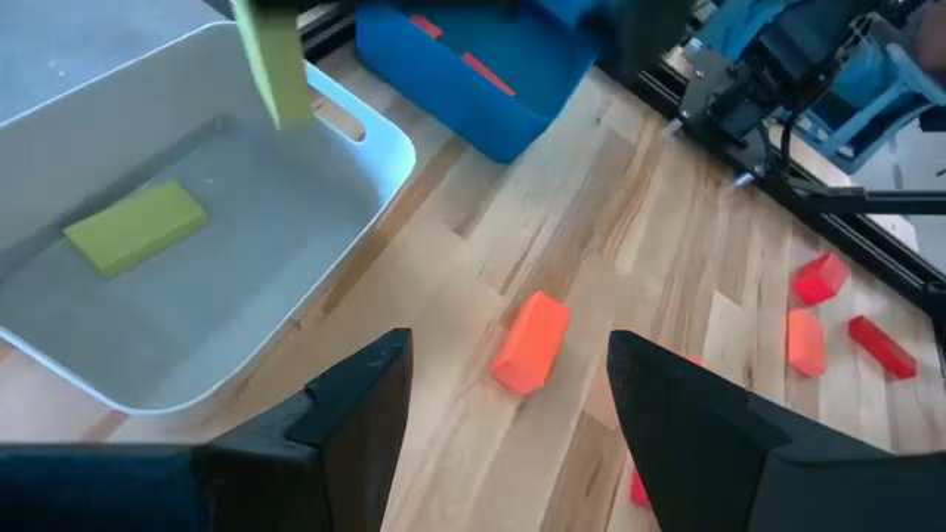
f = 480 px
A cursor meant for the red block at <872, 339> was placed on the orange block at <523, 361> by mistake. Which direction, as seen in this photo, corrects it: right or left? right
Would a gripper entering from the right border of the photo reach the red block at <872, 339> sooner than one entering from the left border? yes
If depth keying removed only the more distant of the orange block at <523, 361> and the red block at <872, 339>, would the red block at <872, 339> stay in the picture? no
